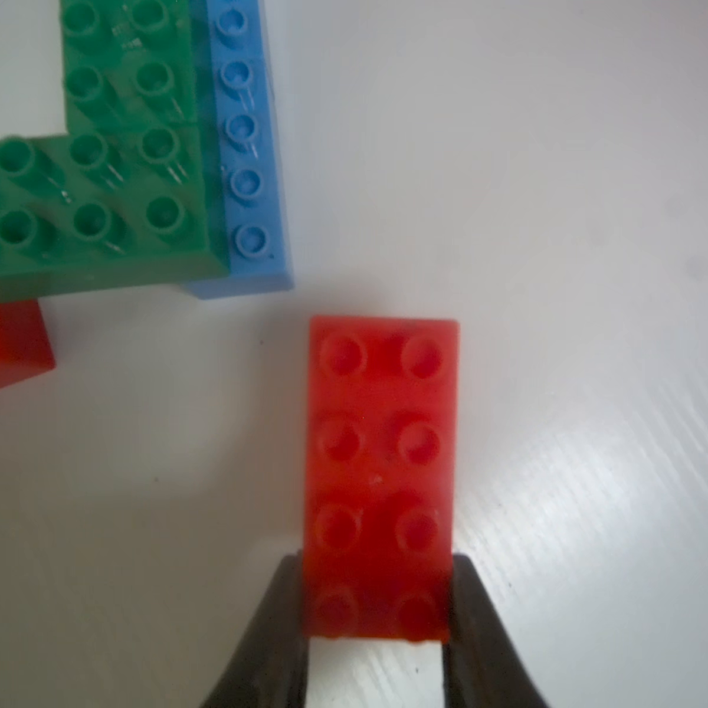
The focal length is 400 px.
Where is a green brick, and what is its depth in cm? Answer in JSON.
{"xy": [56, 215], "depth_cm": 9.5}
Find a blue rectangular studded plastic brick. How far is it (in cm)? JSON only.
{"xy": [257, 249], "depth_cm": 11.4}
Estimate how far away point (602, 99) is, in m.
0.15
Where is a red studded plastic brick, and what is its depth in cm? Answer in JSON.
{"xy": [383, 364], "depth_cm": 8.5}
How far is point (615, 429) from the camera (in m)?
0.14
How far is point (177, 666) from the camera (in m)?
0.12
